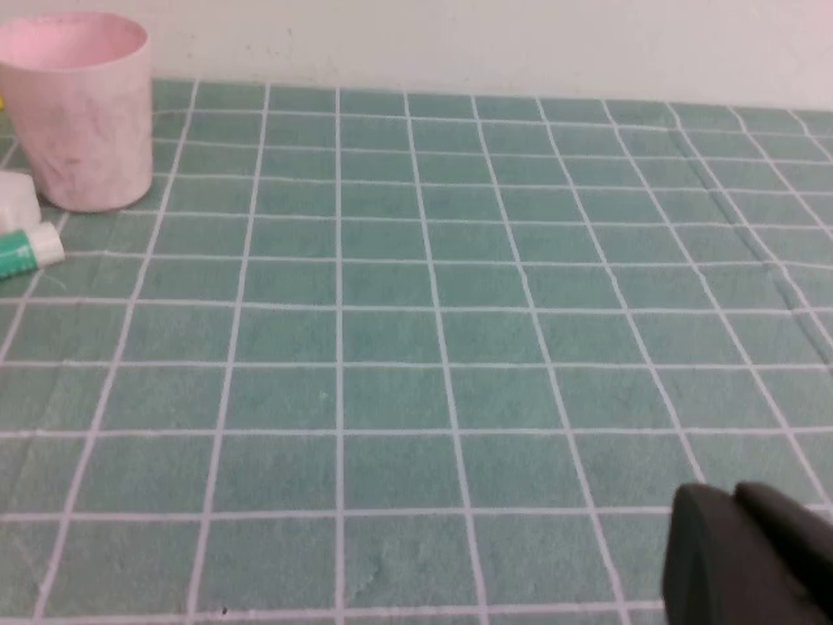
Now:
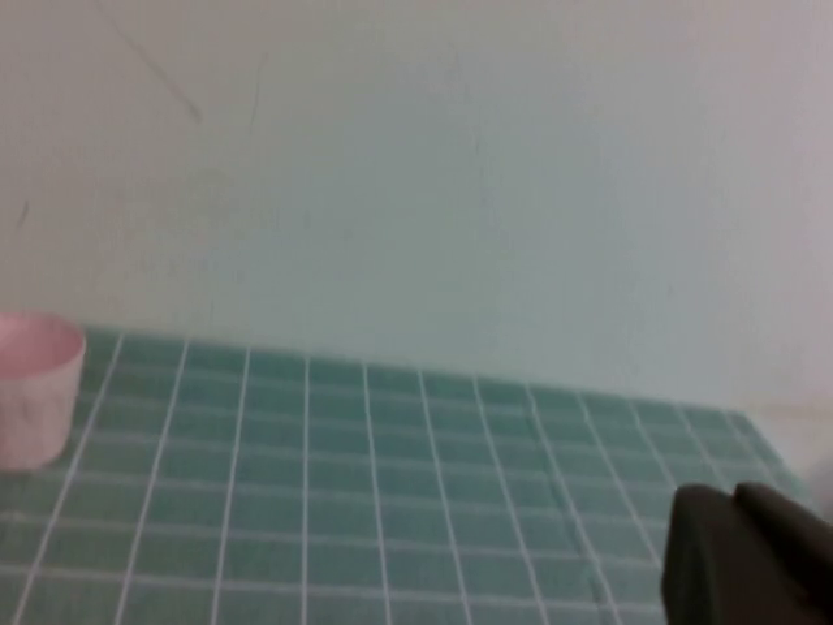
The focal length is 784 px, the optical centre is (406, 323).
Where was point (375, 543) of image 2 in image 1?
[512, 264]
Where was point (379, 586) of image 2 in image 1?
[523, 303]
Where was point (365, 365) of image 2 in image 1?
[472, 96]
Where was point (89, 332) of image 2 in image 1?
[159, 82]
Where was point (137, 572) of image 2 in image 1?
[247, 300]
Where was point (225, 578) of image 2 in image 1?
[346, 303]
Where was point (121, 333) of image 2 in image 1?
[196, 80]
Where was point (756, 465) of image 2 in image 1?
out of view
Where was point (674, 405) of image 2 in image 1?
out of view
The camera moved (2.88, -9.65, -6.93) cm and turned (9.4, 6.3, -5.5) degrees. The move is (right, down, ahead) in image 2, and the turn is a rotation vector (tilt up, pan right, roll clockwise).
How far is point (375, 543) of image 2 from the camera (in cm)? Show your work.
Match in image 1: (512, 264)
Lens distortion: small
Corrected for the turn = (512, 264) rotated by (-9.4, -6.3, 5.5) degrees = (424, 399)
Shift in y = 399 - 543 = -144 px
Pixels from centre = 399 - 323 = 76 px
Depth = (focal length * move down - pixels from centre * move ahead) / shift = (784 * (-9.65) - 76 * (-6.93)) / (-144) = (-7565.6 - (-526.68)) / (-144) = -7038.92 / (-144) = 48.9 cm
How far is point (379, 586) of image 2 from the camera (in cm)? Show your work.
Match in image 1: (523, 303)
Lens distortion: small
Corrected for the turn = (523, 303) rotated by (-9.4, -6.3, 5.5) degrees = (432, 439)
Shift in y = 439 - 586 = -147 px
Pixels from centre = 439 - 323 = 116 px
Depth = (focal length * move down - pixels from centre * move ahead) / shift = (784 * (-9.65) - 116 * (-6.93)) / (-147) = (-7565.6 - (-803.88)) / (-147) = -6761.72 / (-147) = 46.0 cm
